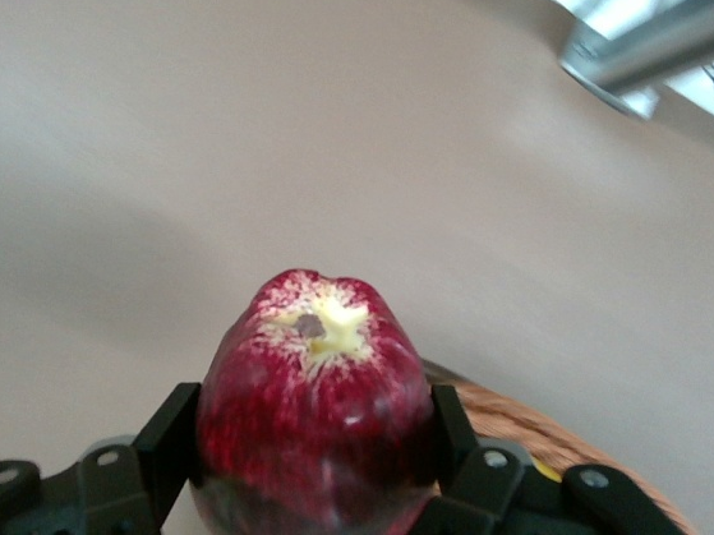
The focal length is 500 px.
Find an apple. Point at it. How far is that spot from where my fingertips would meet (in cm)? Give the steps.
Where the fingertips would meet: pixel (315, 421), depth ~ 16.4 cm
Apple: pixel (314, 423), depth ~ 10.2 cm
Ahead = object depth - fingertip depth = 10.2 - 16.4 = -6.2 cm
Right of the fingertips ~ 0.4 cm
Down from the fingertips ~ -2.3 cm
Straight-line distance = sqrt(ahead**2 + right**2 + down**2) = sqrt((-6.2)**2 + 0.4**2 + (-2.3)**2) = 6.6 cm
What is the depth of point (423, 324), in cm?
35.6
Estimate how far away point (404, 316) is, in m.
0.354
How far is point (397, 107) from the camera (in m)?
0.354
